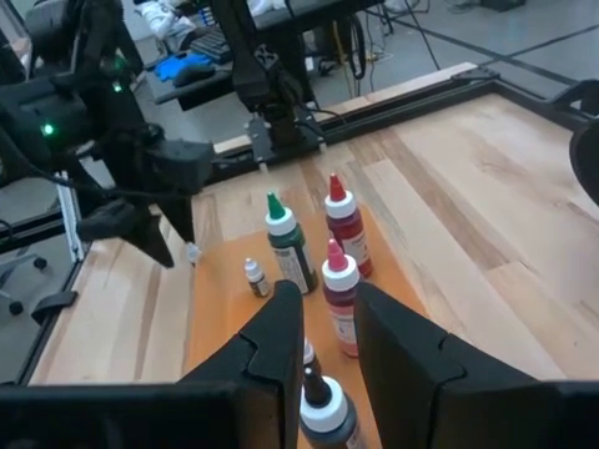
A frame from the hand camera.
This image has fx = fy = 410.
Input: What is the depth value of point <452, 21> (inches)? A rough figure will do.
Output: 165 inches
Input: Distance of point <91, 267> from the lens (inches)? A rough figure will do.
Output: 23 inches
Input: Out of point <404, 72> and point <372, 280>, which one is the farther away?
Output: Point <404, 72>
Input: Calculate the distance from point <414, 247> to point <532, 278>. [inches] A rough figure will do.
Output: 5 inches
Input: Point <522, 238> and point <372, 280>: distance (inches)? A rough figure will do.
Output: 6 inches
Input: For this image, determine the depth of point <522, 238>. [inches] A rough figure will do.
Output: 16 inches
